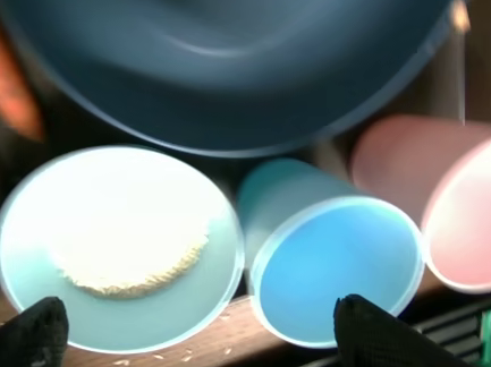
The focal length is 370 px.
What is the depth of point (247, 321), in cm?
27.1
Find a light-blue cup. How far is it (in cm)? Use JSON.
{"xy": [333, 242], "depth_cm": 19.8}
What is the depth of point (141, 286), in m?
0.234
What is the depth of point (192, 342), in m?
0.272
